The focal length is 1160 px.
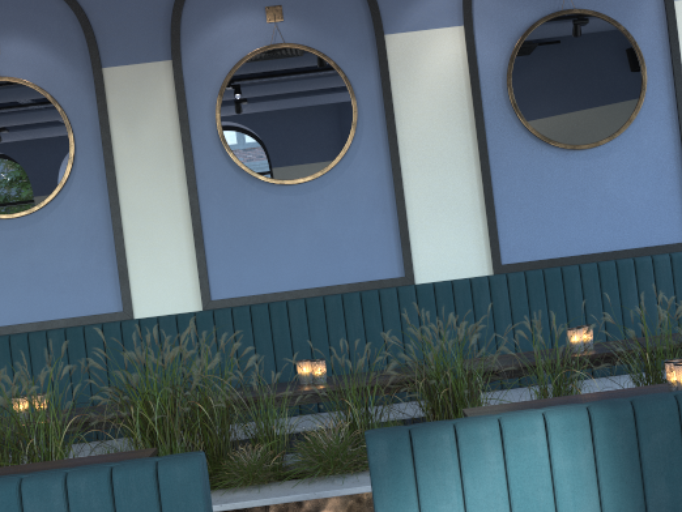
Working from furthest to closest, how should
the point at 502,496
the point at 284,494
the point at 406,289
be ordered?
1. the point at 406,289
2. the point at 284,494
3. the point at 502,496

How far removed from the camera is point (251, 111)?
704cm

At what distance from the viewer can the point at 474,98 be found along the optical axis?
277 inches

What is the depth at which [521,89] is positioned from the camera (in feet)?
23.1

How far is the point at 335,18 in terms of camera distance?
7.05 m

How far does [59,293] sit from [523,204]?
9.41 ft

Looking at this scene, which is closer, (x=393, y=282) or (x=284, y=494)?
(x=284, y=494)

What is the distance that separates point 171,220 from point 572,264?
245cm

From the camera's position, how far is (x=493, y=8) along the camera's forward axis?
23.1 feet

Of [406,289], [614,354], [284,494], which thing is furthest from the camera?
[406,289]

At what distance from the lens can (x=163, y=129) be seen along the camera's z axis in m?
7.06

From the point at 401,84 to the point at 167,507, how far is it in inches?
182

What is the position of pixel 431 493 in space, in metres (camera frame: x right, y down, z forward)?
(0.22, 0.57, 2.79)

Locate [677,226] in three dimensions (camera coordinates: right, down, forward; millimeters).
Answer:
(2065, -180, 7057)

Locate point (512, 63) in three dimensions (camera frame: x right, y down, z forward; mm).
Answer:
(1045, -1171, 7026)

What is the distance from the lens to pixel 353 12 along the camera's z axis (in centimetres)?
705

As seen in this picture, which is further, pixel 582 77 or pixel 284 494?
pixel 582 77

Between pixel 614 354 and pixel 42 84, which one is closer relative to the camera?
pixel 614 354

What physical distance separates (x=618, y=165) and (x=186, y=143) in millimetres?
2636

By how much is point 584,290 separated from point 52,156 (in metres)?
3.31

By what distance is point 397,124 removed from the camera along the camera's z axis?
7.06 metres

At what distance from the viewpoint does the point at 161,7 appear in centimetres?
705

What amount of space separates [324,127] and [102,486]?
448cm
